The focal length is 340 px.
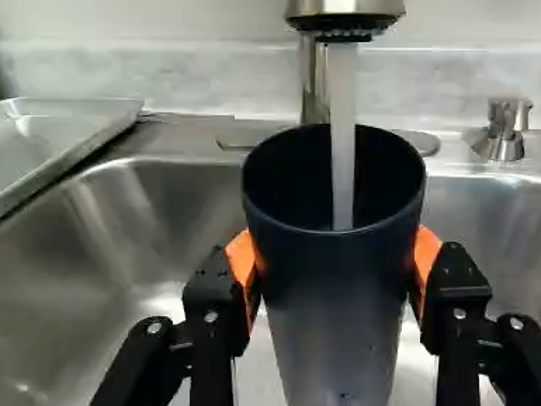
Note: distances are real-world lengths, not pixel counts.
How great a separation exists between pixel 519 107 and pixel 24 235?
49.3 centimetres

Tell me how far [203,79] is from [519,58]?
409mm

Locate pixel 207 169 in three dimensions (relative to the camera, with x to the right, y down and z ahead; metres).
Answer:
(-0.070, -0.039, 0.402)

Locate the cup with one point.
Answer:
(332,298)

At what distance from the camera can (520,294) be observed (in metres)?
0.34

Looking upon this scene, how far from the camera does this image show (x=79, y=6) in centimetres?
49.1

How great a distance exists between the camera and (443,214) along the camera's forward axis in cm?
34.0

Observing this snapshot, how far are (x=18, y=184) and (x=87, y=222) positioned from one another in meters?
0.09

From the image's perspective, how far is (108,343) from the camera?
17.74 inches

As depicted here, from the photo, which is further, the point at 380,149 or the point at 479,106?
the point at 479,106

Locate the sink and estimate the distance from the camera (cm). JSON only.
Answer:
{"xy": [151, 242], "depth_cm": 46.3}

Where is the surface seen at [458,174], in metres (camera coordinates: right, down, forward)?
(0.193, -0.027, 0.319)

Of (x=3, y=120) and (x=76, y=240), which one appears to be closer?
(x=76, y=240)

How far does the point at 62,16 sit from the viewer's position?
1.666 ft

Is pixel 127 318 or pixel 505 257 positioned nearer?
pixel 505 257

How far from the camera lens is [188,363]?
12.6 cm

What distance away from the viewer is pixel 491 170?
1.025 feet

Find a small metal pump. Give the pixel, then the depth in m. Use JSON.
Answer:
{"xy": [505, 129], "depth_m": 0.308}

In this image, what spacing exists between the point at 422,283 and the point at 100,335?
419 millimetres

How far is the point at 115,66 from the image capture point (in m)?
0.51
